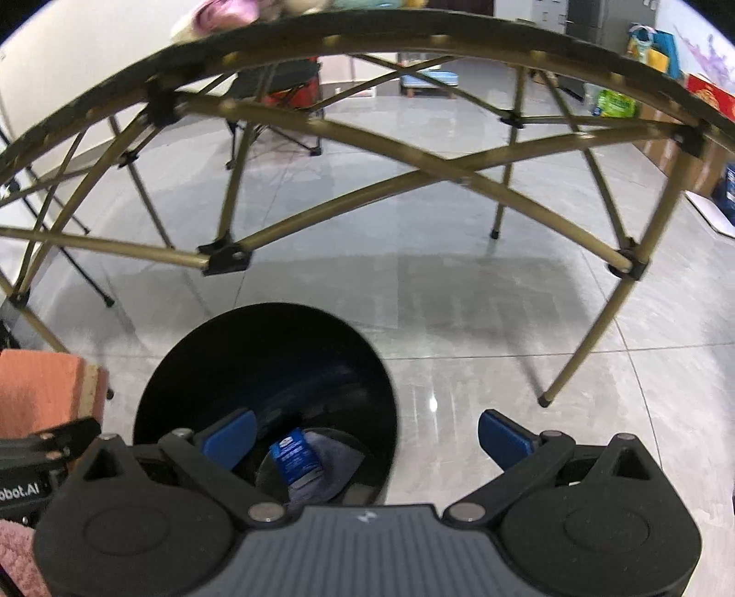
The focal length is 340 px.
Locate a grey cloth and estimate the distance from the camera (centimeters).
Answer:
(335, 464), 47.0 centimeters

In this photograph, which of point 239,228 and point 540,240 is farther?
point 239,228

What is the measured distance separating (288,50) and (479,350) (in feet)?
1.76

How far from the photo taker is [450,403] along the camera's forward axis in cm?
52.5

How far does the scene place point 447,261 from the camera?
710 millimetres

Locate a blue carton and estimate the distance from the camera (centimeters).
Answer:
(294, 462), 43.7 centimeters

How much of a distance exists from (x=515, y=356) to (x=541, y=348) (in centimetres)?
6.0

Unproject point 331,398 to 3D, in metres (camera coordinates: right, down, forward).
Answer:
(-0.049, 0.084, 0.430)

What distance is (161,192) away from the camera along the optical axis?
1.02 meters

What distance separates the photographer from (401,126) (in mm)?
1198

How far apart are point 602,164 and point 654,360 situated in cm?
101.5

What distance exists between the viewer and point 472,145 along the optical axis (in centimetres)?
108.2

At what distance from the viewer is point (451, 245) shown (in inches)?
29.25

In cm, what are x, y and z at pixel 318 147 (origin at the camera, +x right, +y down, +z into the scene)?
(-17.6, -63.6, 104.3)

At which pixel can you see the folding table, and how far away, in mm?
(413, 41), 136 mm

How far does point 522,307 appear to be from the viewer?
0.63m

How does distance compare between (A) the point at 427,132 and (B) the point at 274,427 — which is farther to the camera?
(A) the point at 427,132

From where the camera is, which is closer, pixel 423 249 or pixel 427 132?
pixel 423 249

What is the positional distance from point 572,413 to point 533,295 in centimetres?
26.2

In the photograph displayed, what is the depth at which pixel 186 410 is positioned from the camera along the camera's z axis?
0.30 metres

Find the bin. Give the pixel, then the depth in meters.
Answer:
(261, 367), 0.362 meters
